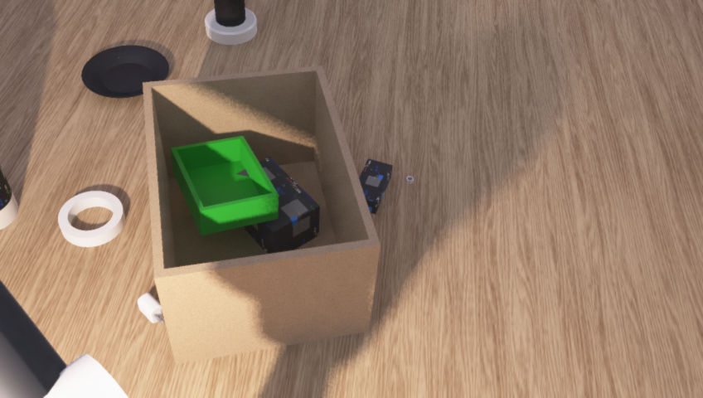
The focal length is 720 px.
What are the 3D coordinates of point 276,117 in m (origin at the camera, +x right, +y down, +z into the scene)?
(-0.134, -0.146, 1.280)

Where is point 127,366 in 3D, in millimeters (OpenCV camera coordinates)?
(-335, 251, 1074)

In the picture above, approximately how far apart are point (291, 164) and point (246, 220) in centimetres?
26.5

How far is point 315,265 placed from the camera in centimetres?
97.7

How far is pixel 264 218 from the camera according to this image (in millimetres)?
1147

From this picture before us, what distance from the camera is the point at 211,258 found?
3.985 feet

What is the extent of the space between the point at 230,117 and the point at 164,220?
0.267 meters

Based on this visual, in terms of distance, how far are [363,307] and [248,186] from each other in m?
0.297

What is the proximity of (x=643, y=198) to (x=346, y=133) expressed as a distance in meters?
0.587

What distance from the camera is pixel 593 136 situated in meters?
1.482

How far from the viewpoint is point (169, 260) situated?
3.471 feet

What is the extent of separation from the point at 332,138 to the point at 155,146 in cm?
27.5

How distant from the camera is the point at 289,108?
4.172 feet

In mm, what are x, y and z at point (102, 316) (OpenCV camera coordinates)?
(-392, 185, 1130)

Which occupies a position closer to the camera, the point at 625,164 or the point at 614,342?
the point at 614,342

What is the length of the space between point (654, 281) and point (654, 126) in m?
0.421

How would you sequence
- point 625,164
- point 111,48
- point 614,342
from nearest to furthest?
point 614,342
point 625,164
point 111,48

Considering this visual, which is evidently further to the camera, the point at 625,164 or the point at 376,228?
the point at 625,164

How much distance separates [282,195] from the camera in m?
1.213

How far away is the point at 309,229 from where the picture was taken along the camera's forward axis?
122.6cm

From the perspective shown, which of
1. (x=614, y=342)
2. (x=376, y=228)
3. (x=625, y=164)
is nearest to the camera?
(x=614, y=342)

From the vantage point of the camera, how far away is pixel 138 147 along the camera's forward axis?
4.549 feet

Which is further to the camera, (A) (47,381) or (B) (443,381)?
(B) (443,381)
